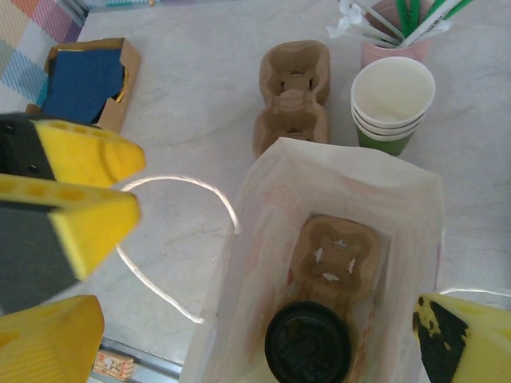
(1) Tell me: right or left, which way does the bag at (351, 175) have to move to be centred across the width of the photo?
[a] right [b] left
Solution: [b] left
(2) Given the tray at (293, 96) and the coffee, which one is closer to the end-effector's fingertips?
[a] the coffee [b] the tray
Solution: [a] the coffee
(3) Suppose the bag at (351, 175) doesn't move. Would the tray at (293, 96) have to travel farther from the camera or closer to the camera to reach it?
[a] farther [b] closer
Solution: [b] closer
